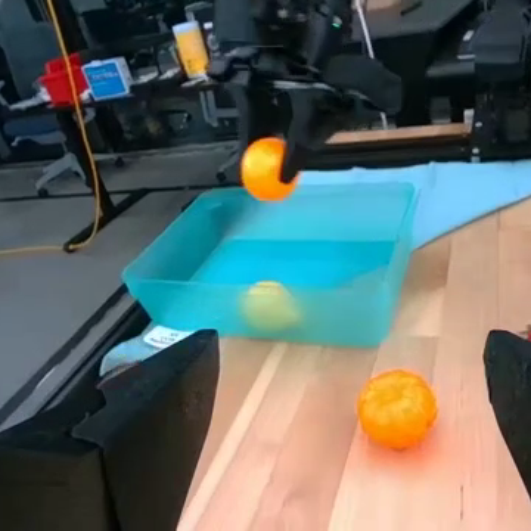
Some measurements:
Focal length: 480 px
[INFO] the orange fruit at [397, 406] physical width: 0.048 metres
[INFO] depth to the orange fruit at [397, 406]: 0.297 metres
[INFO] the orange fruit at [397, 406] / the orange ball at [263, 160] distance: 0.225 metres
